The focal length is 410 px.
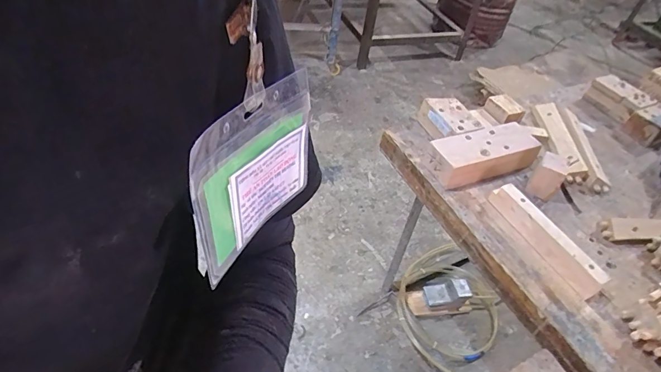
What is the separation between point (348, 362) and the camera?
132.2 cm

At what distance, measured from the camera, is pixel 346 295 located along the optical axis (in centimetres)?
147.4

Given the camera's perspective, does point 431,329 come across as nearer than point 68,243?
No

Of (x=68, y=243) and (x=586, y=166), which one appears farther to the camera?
(x=586, y=166)

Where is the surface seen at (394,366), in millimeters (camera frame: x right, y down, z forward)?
(209, 586, 1324)

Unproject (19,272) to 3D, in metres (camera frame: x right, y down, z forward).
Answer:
(-0.116, 0.032, 0.152)

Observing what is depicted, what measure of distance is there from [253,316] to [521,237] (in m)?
0.60

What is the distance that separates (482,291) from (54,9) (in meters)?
1.53

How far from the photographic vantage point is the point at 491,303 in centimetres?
145.0

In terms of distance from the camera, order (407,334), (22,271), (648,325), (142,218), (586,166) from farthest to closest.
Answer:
(407,334) > (586,166) > (648,325) > (142,218) > (22,271)

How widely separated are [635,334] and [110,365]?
68.0 centimetres

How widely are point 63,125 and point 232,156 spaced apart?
68 millimetres

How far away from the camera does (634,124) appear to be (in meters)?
0.98

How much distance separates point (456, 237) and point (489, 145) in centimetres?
20.1

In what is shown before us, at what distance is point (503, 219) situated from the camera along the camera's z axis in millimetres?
750

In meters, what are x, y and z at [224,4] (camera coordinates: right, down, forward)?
(-0.045, -0.076, 0.172)

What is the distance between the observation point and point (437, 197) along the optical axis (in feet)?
2.58

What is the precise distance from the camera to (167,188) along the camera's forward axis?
0.606 ft

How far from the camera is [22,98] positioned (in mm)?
148

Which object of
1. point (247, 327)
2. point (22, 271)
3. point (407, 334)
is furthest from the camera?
point (407, 334)

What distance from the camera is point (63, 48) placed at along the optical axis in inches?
6.03

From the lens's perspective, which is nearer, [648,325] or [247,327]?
[247,327]

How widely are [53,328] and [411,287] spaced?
1417 millimetres
